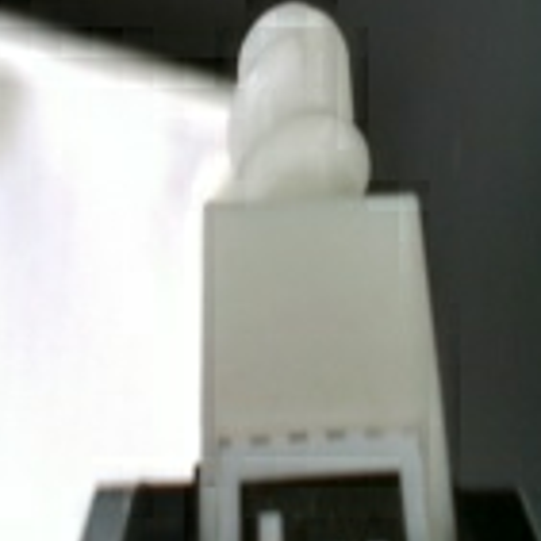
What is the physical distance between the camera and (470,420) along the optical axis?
0.237 meters

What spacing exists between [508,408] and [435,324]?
0.037m

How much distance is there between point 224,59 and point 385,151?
0.061 metres

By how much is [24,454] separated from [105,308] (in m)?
0.041

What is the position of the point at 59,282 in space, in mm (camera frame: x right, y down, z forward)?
(-73, 2, 211)

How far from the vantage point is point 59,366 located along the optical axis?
215 mm

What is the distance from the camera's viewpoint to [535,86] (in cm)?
22.2

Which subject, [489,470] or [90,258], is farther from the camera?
[489,470]

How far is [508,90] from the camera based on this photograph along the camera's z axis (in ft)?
0.725

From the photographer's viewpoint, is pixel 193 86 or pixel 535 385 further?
pixel 535 385

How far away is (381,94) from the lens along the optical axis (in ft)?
0.710

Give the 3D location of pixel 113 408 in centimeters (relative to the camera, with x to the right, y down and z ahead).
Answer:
(-5.6, 2.8, 22.0)

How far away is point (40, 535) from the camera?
22.4 cm

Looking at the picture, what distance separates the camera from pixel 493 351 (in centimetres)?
23.4

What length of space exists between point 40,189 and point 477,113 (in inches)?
6.13

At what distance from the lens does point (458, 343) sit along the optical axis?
232mm

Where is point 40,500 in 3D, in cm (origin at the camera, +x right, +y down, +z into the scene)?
(-8.2, 4.6, 22.2)

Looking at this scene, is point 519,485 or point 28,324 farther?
point 519,485

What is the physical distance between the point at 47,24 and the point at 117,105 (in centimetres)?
2.7

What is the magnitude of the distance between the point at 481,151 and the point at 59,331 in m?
0.156

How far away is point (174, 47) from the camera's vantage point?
0.679ft
